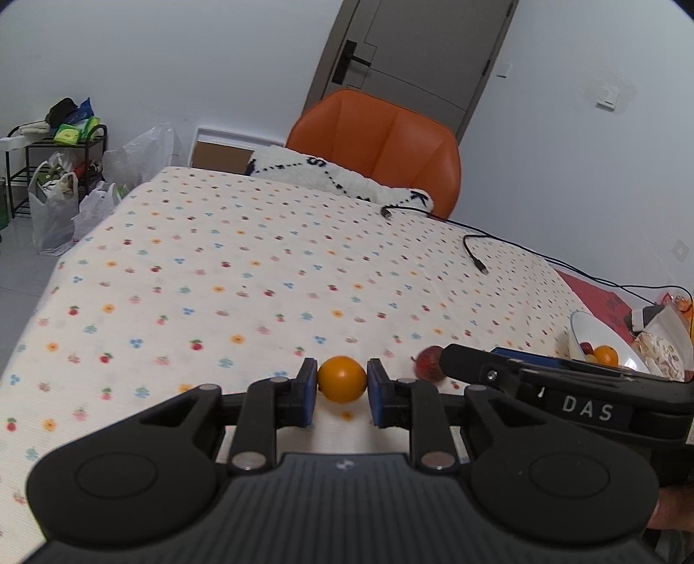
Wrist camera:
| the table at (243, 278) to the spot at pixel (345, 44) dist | 59.4 in |
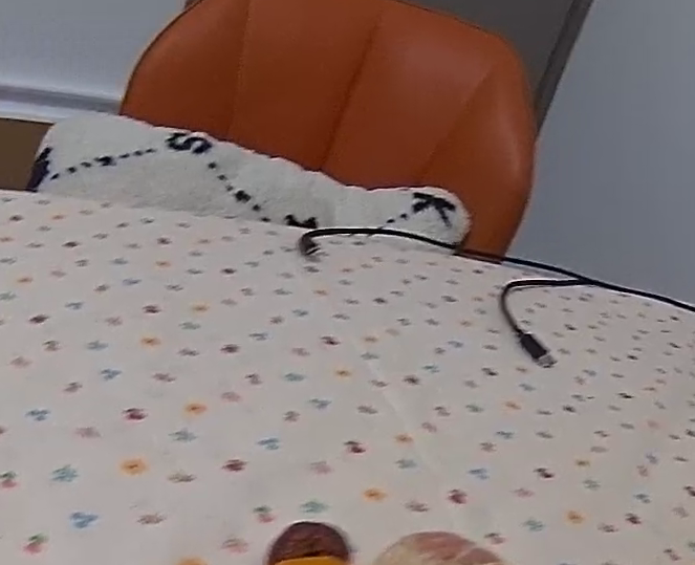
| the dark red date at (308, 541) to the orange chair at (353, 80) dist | 30.8 in |
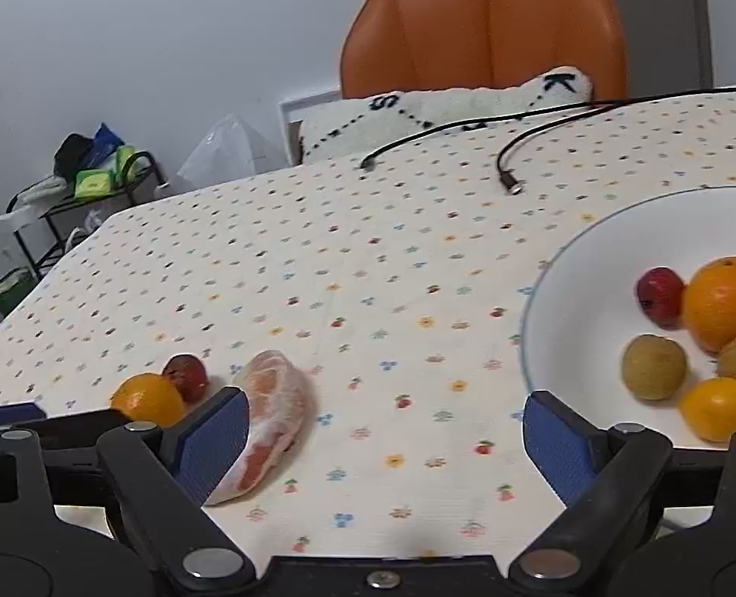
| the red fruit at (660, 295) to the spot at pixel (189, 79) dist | 70.7 in |
